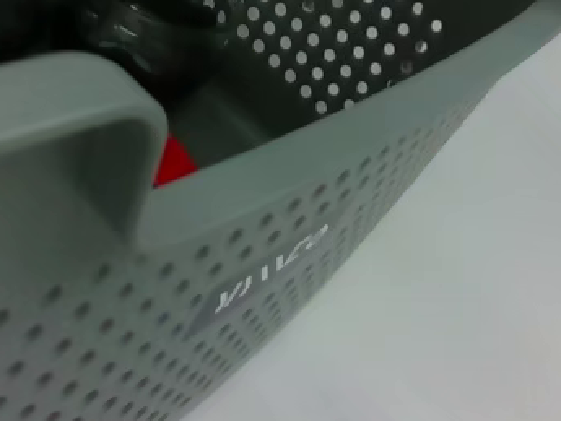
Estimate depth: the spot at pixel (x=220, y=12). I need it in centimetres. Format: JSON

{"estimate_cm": 43.3}

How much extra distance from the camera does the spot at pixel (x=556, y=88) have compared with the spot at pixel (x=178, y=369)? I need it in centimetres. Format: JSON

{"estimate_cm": 40.2}

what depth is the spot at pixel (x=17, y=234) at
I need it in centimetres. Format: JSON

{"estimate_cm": 12.3}

